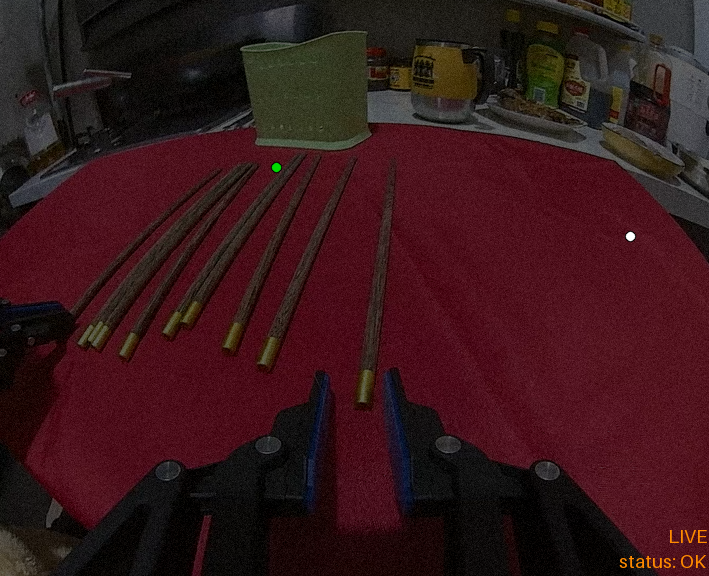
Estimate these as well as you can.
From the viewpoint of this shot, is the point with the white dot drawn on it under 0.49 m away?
Yes.
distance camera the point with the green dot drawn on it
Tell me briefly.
Roughly 0.317 m.
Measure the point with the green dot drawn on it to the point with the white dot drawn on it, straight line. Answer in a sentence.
It comes to 0.346 m.
